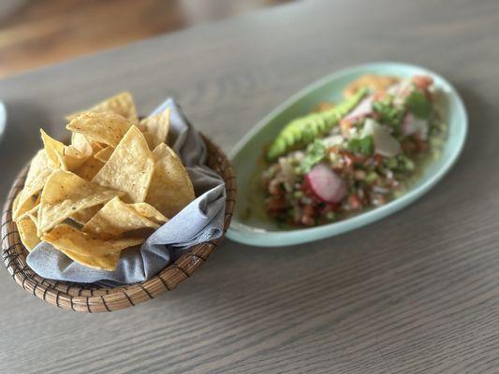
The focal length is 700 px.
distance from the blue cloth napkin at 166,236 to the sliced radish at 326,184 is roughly nineteen centimetres
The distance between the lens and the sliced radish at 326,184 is sixty-five centimetres.
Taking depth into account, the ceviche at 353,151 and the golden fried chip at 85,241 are twenty-seven centimetres apart.
